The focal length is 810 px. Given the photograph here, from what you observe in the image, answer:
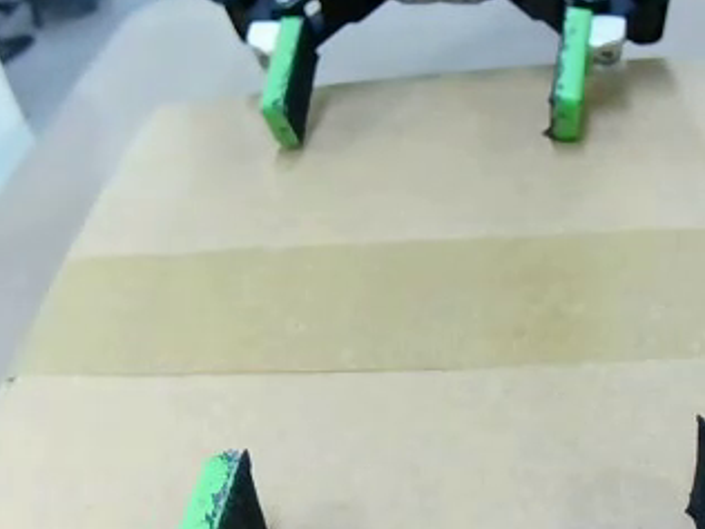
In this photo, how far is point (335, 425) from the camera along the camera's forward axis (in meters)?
0.170

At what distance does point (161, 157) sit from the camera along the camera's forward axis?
0.922ft

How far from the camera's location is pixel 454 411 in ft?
0.544

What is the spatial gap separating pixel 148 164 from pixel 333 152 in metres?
0.068

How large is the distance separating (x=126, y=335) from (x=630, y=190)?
141 millimetres

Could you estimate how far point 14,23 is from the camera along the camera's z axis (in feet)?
10.748

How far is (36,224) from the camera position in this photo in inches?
18.81

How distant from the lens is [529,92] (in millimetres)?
279

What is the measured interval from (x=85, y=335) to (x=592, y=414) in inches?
5.11

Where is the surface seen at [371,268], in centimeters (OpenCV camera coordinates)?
(0.5, 0.1, 20.8)

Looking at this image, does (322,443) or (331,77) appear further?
(331,77)

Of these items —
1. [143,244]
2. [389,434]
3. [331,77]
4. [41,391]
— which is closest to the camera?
[389,434]

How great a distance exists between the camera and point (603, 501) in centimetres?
14.2

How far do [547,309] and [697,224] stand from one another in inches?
1.98

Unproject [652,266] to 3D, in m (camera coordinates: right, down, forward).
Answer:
(0.072, 0.000, 0.187)

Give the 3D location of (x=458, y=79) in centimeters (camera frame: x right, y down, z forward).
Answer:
(3.8, -6.9, 29.4)

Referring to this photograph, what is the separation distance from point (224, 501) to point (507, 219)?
0.392ft

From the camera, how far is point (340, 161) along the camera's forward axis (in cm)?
25.5

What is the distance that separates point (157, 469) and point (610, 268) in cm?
11.6

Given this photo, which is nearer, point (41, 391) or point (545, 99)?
point (41, 391)

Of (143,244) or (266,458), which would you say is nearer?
(266,458)

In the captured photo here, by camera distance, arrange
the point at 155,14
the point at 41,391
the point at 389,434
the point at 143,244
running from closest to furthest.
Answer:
1. the point at 389,434
2. the point at 41,391
3. the point at 143,244
4. the point at 155,14

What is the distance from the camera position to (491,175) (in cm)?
23.0
